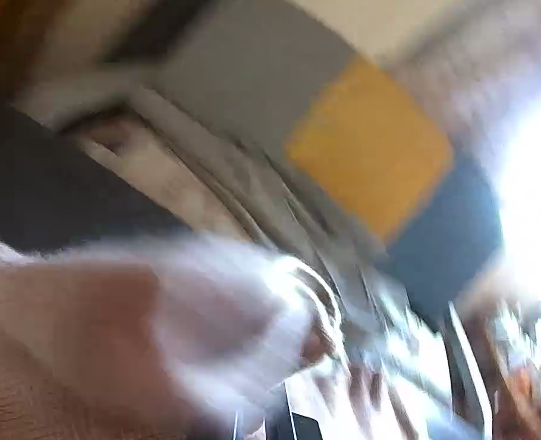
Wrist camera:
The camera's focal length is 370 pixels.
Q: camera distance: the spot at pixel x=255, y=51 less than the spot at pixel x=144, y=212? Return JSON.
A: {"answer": false}
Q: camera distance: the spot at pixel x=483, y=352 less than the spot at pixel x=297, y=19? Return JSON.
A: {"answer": false}
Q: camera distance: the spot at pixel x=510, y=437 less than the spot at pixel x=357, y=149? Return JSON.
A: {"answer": false}
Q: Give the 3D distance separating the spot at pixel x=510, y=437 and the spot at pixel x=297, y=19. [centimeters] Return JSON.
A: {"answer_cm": 159.4}
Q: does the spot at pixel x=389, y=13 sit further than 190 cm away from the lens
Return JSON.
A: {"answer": false}
